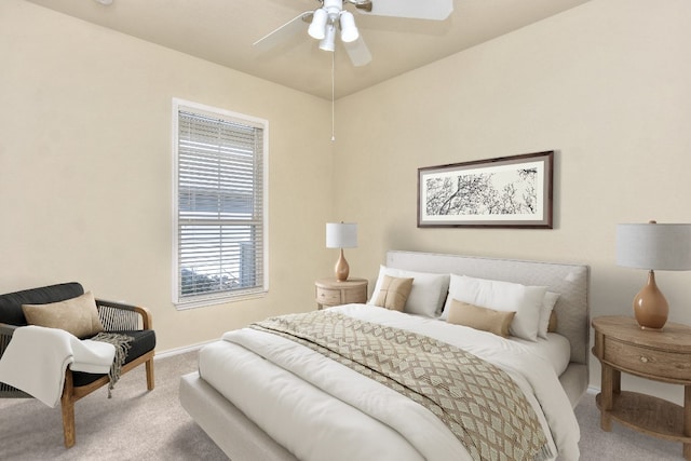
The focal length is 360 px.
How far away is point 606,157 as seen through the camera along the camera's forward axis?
2.74 m

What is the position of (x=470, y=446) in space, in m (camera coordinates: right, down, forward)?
(0.50, 0.86, 1.43)

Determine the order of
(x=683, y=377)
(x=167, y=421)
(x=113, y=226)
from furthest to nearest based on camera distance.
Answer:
(x=113, y=226), (x=167, y=421), (x=683, y=377)

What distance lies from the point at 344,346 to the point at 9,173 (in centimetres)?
296

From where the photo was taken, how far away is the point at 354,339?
2184 mm

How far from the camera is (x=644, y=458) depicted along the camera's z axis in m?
2.08

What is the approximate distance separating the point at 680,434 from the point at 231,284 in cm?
393

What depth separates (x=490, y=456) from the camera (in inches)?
56.9

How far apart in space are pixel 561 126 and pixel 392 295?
199 centimetres

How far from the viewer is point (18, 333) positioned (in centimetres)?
219

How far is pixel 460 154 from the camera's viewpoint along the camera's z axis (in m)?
3.62

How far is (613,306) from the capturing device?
2.73 metres

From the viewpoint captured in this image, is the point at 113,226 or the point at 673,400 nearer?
the point at 673,400

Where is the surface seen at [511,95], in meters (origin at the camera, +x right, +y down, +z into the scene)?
(1.50, -1.22, 3.25)

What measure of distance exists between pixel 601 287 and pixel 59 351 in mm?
3721

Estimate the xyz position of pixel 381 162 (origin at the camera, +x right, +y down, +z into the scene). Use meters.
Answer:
(0.44, -0.83, 4.38)

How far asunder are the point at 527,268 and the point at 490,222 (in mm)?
585

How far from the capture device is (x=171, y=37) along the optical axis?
3373 mm

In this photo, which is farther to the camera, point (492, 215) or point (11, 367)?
point (492, 215)

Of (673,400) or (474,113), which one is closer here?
(673,400)

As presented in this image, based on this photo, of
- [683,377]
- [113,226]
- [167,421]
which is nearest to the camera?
[683,377]

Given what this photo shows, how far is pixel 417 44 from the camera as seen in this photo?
11.3 feet

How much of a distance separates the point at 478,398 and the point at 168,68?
3912 mm
